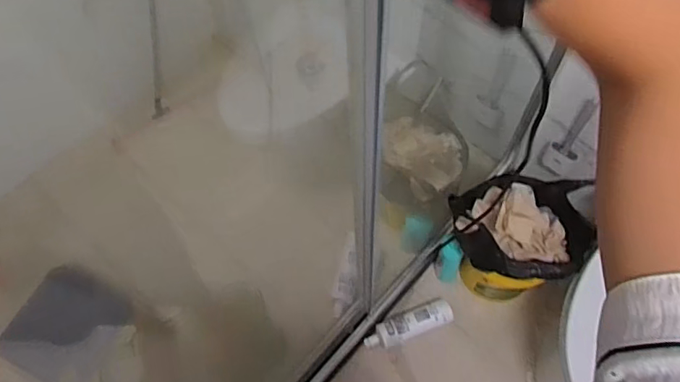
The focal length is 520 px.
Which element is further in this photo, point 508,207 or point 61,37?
point 61,37

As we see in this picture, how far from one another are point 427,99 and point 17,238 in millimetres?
1438

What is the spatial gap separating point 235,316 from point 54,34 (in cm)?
102.2

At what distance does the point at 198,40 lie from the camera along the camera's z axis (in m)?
1.905

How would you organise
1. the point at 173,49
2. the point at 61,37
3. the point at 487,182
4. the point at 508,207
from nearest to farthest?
the point at 508,207, the point at 487,182, the point at 61,37, the point at 173,49

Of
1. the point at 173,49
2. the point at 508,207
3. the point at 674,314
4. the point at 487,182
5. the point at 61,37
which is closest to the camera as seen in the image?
the point at 674,314

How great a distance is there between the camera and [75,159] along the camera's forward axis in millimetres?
1792

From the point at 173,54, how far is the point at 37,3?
1.504 feet

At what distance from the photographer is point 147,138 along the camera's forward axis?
1.890 m

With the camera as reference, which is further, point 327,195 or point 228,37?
point 228,37

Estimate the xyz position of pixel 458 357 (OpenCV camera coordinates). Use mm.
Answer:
(360, 508, 1585)

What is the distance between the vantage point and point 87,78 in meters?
1.714

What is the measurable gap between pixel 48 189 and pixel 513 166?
1544 millimetres

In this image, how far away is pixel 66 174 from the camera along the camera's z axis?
1.787 m

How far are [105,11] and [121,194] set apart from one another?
638 mm

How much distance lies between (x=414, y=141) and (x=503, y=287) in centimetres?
50.6

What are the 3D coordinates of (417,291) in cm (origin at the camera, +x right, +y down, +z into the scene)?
(24.7, 32.2, 167.1)

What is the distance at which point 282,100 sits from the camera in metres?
2.093

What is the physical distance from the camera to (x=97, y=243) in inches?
73.77

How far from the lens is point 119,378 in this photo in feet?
4.862

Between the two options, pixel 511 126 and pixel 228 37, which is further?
pixel 228 37

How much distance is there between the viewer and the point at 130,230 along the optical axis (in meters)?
1.908

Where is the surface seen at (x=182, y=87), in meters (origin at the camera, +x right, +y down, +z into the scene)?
(-0.583, -0.382, 1.928)
